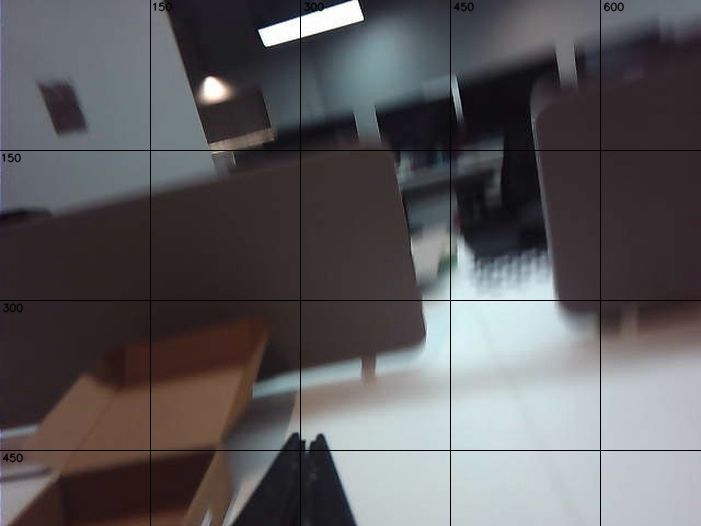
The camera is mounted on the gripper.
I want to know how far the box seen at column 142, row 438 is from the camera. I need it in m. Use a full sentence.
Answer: The box seen at column 142, row 438 is at a depth of 0.61 m.
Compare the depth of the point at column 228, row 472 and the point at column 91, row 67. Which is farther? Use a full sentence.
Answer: When the point at column 228, row 472 and the point at column 91, row 67 are compared by camera distance, the farther is the point at column 91, row 67.
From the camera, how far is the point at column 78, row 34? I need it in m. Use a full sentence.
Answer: The distance between the lens and the point at column 78, row 34 is 2.26 m.
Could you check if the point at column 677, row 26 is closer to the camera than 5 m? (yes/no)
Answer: yes
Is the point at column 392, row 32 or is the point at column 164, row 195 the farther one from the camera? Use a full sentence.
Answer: Looking at the point at column 392, row 32 and the point at column 164, row 195, the one further back is the point at column 392, row 32.
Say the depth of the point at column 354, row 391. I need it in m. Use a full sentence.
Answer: The estimated depth of the point at column 354, row 391 from the camera is 0.75 m.
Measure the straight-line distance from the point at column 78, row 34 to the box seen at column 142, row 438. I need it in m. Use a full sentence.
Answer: Between the point at column 78, row 34 and the box seen at column 142, row 438, the distance is 2.29 m.
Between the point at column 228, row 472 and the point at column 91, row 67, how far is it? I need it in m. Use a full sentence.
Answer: The distance of the point at column 91, row 67 from the point at column 228, row 472 is about 2.32 m.
